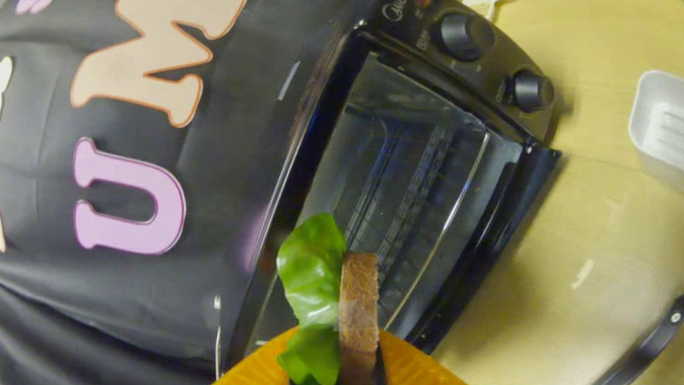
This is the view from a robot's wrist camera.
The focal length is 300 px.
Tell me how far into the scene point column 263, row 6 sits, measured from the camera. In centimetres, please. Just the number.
49.0
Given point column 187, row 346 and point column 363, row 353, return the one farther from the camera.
point column 187, row 346
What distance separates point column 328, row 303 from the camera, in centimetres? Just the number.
11.5
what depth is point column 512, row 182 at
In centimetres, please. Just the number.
20.3
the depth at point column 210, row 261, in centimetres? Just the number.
66.6
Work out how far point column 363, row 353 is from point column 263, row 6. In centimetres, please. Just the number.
67.1
